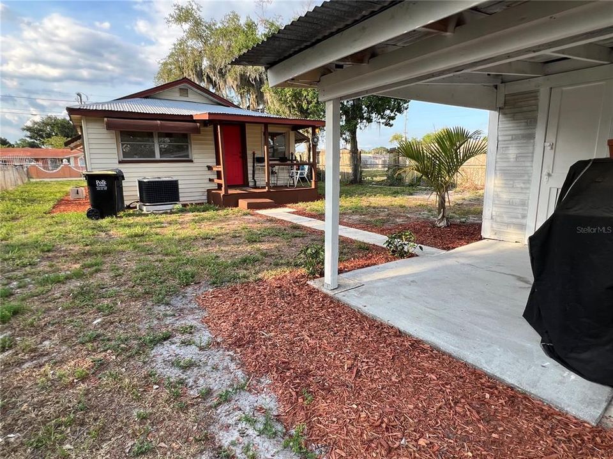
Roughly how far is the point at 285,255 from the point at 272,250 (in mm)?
371

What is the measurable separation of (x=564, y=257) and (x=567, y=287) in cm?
19

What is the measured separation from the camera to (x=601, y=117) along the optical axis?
3.91 meters

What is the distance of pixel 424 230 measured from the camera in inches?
250

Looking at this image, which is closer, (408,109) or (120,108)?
(120,108)

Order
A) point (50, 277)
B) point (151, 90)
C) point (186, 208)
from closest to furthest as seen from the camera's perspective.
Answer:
1. point (50, 277)
2. point (186, 208)
3. point (151, 90)

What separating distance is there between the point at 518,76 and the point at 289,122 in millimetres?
6994

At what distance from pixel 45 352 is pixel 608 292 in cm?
377

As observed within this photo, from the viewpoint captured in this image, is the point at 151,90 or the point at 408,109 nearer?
the point at 151,90

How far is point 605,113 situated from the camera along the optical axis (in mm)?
3863

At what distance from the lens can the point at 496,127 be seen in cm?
508

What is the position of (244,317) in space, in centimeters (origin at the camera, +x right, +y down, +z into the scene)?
(-56, 79, 297)

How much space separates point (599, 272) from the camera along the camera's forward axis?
189 centimetres

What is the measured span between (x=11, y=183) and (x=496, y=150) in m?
20.0

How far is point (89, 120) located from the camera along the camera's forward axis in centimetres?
864

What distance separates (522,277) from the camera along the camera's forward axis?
365 centimetres

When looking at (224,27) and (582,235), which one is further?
(224,27)

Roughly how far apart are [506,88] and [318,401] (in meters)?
5.11

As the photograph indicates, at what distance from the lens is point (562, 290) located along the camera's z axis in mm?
2084

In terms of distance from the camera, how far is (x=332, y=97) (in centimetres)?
304

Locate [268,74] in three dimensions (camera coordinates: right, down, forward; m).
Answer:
(-0.37, -1.50, 3.17)

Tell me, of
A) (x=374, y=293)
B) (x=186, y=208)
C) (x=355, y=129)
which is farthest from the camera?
(x=355, y=129)

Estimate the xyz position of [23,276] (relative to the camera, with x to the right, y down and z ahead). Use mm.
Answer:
(-3450, 580, 4012)
